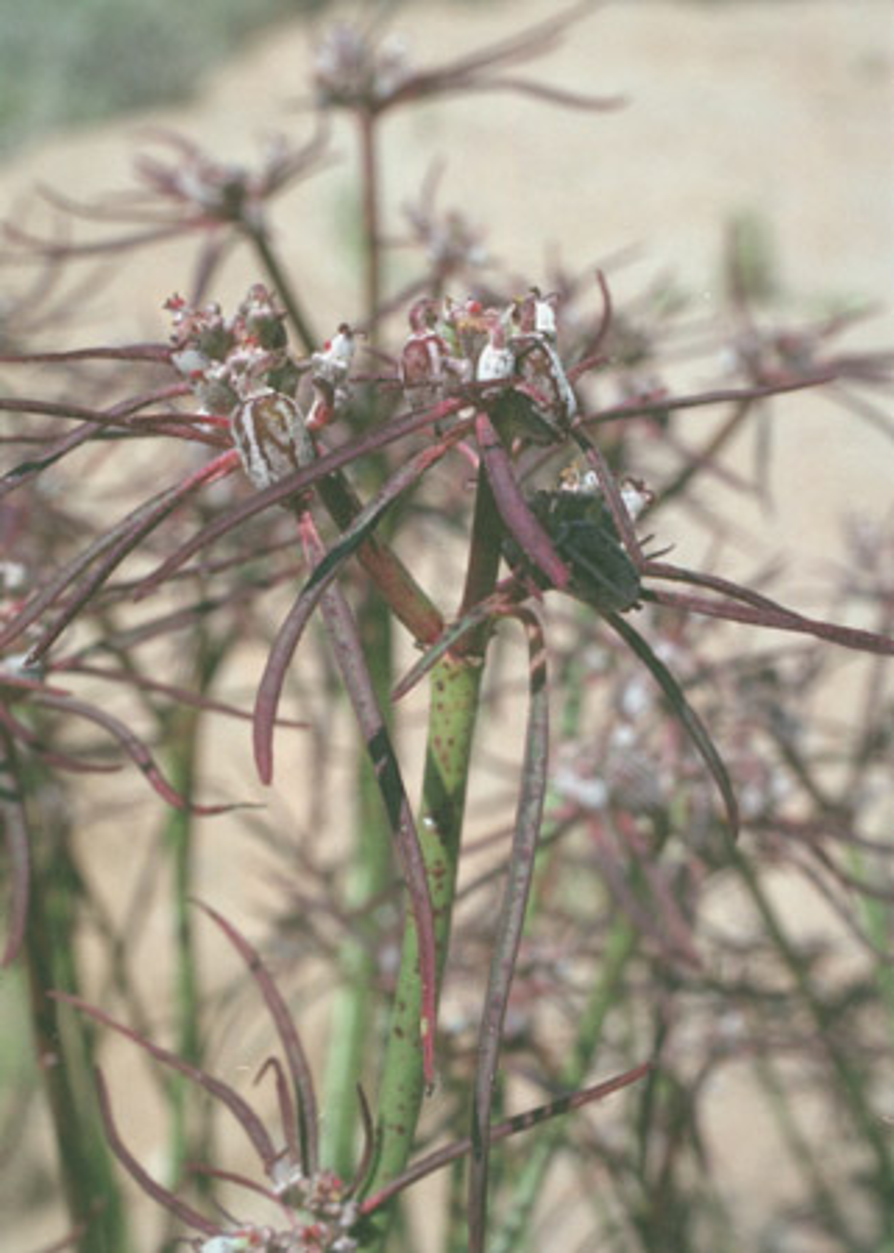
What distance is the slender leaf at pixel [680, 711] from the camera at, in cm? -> 19.8 cm
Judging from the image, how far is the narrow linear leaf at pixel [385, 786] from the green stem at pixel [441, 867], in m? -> 0.019 m
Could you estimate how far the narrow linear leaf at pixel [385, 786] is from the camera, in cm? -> 19.5 cm
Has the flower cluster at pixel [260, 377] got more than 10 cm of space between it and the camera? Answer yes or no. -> yes
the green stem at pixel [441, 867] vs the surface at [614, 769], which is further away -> the surface at [614, 769]
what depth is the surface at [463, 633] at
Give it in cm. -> 20.5 cm
